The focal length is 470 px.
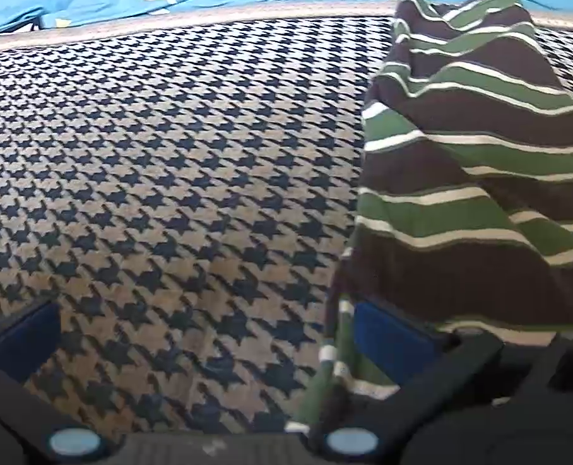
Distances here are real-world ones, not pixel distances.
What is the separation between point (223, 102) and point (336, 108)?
9.0 centimetres

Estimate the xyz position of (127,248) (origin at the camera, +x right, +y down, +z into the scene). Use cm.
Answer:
(-8.5, 0.9, 24.3)

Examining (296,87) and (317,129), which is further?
(296,87)

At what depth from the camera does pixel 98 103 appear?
0.385m

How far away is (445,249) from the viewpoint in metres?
0.206

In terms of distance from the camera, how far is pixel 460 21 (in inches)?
15.88

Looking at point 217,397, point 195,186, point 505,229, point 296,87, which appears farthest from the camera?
point 296,87

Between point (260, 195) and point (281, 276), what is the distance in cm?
6.7

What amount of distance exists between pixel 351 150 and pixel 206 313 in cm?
15.2

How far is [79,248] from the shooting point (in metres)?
0.243

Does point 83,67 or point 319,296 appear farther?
point 83,67

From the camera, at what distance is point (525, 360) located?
0.286 ft

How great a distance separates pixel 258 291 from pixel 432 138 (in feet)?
0.481

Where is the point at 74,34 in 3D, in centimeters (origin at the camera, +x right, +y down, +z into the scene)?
(-27.0, -25.7, 52.6)

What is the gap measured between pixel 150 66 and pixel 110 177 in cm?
18.2

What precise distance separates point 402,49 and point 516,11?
153mm

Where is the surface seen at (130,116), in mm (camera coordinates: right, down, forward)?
(-126, -95, 362)

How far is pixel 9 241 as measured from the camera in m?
0.250

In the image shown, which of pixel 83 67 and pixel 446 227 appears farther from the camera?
pixel 83 67

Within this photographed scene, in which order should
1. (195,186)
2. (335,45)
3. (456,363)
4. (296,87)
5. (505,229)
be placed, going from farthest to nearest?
(335,45), (296,87), (195,186), (505,229), (456,363)

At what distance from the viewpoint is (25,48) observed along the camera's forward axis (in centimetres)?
53.1

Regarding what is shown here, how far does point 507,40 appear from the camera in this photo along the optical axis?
33.7 cm

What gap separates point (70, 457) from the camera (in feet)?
0.181
